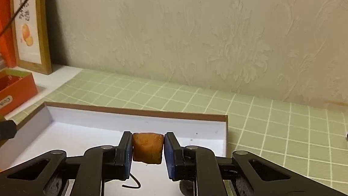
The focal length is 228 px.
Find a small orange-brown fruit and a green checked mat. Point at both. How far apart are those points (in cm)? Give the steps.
Small orange-brown fruit: at (148, 148), depth ≈ 12.5 cm
Green checked mat: at (285, 131), depth ≈ 30.7 cm
Offset in the image plane ≈ 22.2 cm
Depth offset = 30.7 - 12.5 = 18.2 cm
Straight-line distance = sqrt(offset in the image plane^2 + depth offset^2) = sqrt(22.2^2 + 18.2^2) = 28.7 cm
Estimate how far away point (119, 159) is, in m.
0.095
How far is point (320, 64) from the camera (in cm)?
32.8
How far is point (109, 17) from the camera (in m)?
0.551
